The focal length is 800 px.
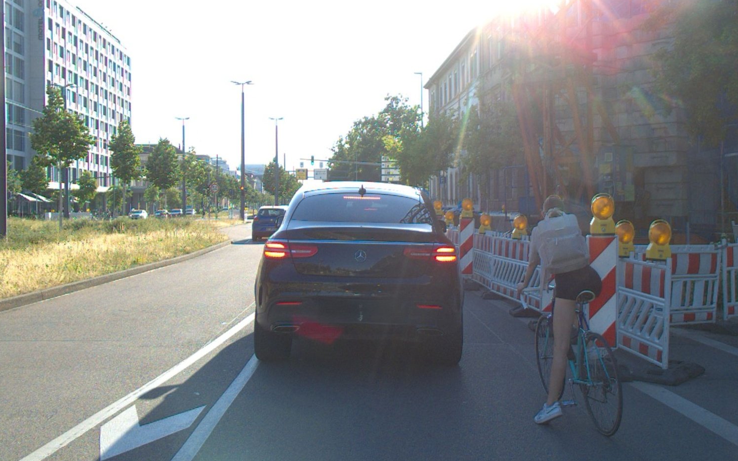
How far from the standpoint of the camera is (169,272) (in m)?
17.7

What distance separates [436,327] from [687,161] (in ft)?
45.6

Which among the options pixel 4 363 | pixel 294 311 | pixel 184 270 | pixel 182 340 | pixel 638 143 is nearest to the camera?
pixel 294 311

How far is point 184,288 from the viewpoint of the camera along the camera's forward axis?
14.3 m

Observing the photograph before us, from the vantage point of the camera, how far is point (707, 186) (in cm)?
1793

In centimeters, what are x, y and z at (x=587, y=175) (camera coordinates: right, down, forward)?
(414, -99, 1506)

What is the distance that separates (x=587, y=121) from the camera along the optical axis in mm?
17219

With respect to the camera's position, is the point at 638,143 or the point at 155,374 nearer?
the point at 155,374

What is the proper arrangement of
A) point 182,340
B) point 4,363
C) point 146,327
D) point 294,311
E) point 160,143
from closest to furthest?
point 294,311 → point 4,363 → point 182,340 → point 146,327 → point 160,143

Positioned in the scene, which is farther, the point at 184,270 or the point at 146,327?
the point at 184,270

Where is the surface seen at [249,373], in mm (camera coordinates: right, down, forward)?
(-1090, 1239, 7368)

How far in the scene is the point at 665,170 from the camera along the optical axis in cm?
1624

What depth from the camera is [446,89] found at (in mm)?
65041

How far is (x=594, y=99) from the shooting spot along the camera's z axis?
15.2m

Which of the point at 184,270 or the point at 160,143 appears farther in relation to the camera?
the point at 160,143

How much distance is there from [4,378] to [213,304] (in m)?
5.16

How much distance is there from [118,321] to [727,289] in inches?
331

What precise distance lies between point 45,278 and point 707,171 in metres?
13.9

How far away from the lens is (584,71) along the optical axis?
14.8 metres

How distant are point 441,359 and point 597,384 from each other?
2.42 m

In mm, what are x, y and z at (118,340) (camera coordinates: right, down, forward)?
(-2761, 1151, 8914)

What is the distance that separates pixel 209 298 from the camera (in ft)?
42.0

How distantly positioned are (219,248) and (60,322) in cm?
1657
